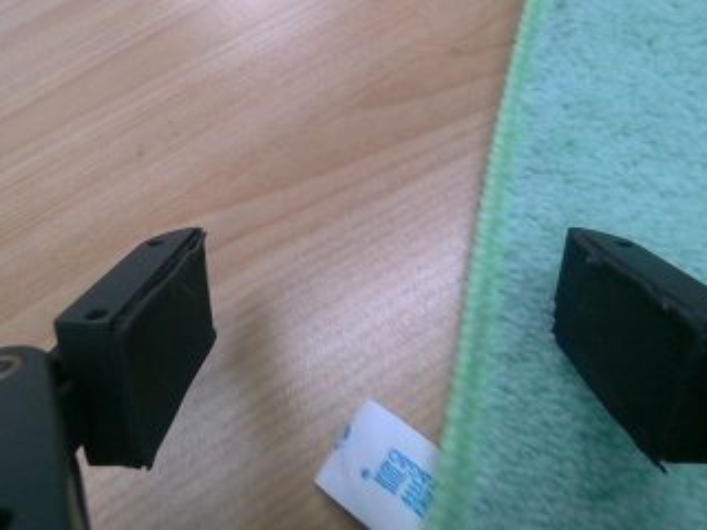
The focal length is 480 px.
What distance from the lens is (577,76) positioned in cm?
12.7

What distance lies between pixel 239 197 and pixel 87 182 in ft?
0.150

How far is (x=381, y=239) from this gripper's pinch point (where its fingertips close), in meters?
0.010

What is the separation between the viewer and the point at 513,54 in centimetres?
13.2

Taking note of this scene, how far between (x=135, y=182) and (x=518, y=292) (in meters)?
0.104

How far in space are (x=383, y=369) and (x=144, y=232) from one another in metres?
0.072

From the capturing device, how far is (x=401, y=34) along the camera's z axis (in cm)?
13.9

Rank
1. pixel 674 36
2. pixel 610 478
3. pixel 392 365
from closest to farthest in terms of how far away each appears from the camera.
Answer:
pixel 610 478, pixel 392 365, pixel 674 36

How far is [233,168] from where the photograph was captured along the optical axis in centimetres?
12.9

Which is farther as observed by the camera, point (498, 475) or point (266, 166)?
point (266, 166)

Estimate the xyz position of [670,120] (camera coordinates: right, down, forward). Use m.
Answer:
(0.080, -0.036, 0.119)

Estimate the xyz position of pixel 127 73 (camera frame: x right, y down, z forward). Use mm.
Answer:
(-70, -59, 147)

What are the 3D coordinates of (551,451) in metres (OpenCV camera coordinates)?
(0.036, 0.034, 0.087)

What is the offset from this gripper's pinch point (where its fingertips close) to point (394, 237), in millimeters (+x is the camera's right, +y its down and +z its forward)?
(0, -9, 5)

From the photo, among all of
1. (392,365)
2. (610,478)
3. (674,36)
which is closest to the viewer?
(610,478)

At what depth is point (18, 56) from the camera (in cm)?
15.5

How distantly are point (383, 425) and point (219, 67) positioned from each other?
0.368 feet

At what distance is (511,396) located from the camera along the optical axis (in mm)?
92

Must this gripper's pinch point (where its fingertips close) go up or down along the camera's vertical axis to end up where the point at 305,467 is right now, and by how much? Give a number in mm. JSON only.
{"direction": "down", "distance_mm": 40}

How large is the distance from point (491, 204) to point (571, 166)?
22mm

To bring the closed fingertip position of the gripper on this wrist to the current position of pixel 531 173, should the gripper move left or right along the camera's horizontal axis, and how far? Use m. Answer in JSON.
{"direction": "right", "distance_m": 0.034}

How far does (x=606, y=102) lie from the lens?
123 millimetres

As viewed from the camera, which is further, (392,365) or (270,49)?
(270,49)

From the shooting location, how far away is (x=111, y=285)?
7.4 cm

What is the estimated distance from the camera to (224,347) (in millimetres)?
112

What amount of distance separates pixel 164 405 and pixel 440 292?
0.206 ft

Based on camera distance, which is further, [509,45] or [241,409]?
[509,45]
